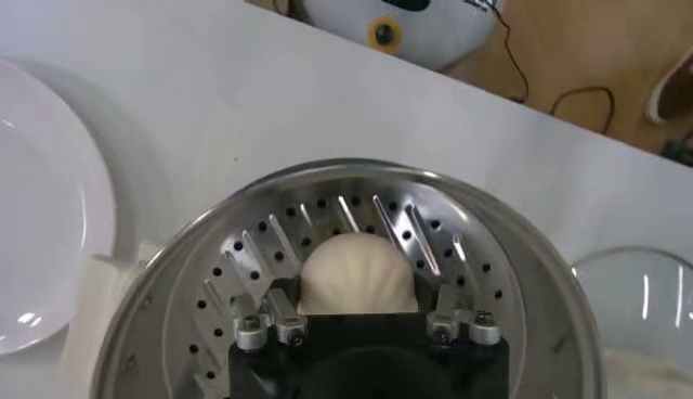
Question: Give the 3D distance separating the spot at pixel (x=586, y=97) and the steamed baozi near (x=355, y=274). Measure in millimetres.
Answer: Around 1245 mm

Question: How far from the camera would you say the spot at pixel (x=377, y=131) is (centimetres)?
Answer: Around 40.5 cm

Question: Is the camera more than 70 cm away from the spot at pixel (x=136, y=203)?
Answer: No

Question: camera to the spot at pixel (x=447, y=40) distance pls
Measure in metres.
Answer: Around 0.886 m

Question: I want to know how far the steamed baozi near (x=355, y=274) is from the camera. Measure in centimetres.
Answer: Around 22.9 cm

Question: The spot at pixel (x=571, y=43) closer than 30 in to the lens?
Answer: No

